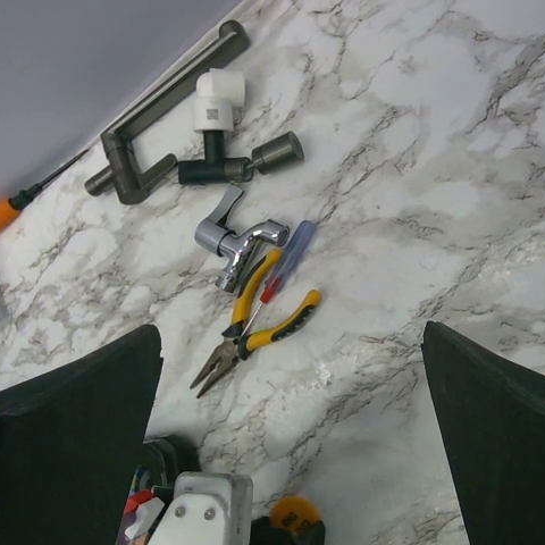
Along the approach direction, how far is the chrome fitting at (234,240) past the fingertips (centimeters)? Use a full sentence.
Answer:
The approach-axis offset between the TCP and the chrome fitting at (234,240) is 21 centimeters.
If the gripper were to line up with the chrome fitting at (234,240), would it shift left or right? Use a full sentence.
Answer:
The chrome fitting at (234,240) is positioned to the gripper's left.
